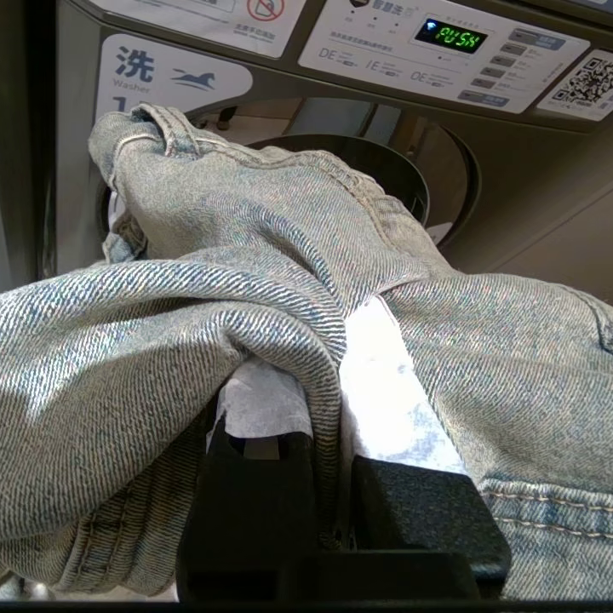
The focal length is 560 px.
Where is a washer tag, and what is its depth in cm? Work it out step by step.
Location: (174, 79)
Endpoints: (98, 77), (239, 64)
Size in pixels = √((239 − 98)² + (77 − 64)²) = 142 px
Physical size ≈ 14.5 cm
Distance from the camera = focal length × physical size ÷ size in pixels = 560 × 14.5 ÷ 142 = 57.2 cm
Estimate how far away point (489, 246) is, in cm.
95.5
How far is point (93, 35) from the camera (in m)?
0.520
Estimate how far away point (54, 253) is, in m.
0.912
